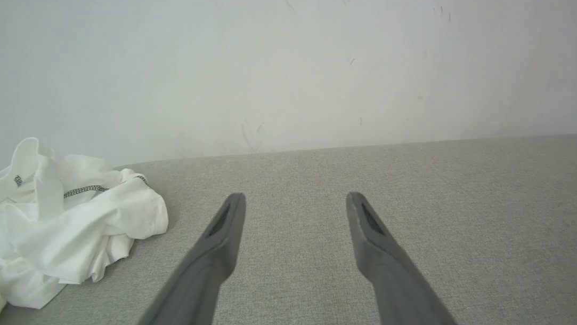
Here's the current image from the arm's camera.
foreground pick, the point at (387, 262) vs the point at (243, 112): point at (387, 262)
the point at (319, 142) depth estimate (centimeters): 60.8
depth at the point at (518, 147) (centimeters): 41.1
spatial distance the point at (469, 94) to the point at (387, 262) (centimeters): 61.9
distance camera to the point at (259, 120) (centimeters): 57.9
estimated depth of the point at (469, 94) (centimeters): 53.6
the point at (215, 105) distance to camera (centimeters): 56.0
